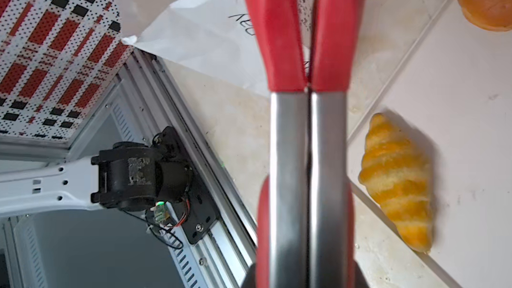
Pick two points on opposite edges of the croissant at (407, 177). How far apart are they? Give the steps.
Real span: about 7.3 cm
Edge pixels: (376, 201), (428, 162)
Span in pixels = sqrt((428 - 376)^2 + (201 - 162)^2) = 65 px
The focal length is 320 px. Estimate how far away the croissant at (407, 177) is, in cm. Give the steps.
Depth = focal length * real span / span in pixels = 320 * 7.3 / 65 = 35.9 cm
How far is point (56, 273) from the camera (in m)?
0.677
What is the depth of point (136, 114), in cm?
65.5
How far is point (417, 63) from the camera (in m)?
0.419
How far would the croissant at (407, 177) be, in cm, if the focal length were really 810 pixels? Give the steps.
Depth = focal length * real span / span in pixels = 810 * 7.3 / 65 = 91.0 cm
